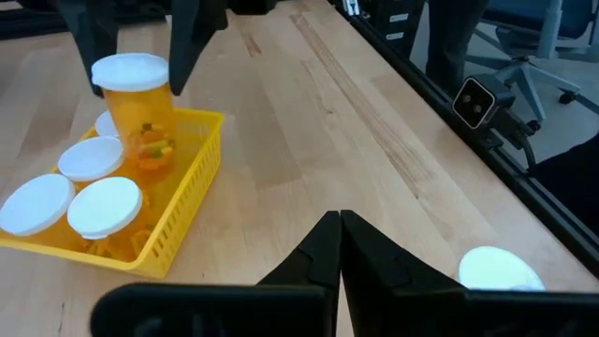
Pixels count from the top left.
Q1. Is point column 542, row 89 more remote from the camera than point column 350, row 157? Answer yes or no.
A1. Yes.

Q2. How far is it from point column 536, row 72 over to point column 247, row 133? Give it in m.
A2. That's roughly 2.129 m.

Q3. Compute the depth of point column 154, row 301 in camera coordinates. Give it in m.
A3. It's 0.035 m away.

Q4. Taking 0.8 m as the threshold, is point column 536, row 72 beyond it from the camera? Answer yes or no.
A4. Yes.

Q5. distance from camera to point column 247, row 133? Give it in m.
A5. Maybe 0.341 m.

